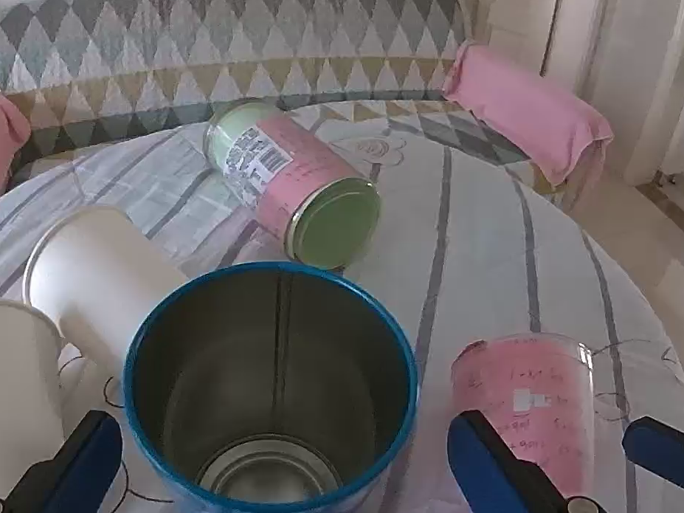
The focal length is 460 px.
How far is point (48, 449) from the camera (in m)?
0.149
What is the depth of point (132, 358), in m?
0.096
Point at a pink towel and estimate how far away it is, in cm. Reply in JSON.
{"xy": [528, 115], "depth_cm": 111.8}
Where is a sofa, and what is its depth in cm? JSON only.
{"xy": [218, 26], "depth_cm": 109.0}
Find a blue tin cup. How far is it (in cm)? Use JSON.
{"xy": [270, 396], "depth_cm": 15.6}
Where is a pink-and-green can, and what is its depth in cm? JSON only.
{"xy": [292, 181], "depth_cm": 24.1}
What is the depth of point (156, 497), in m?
0.172
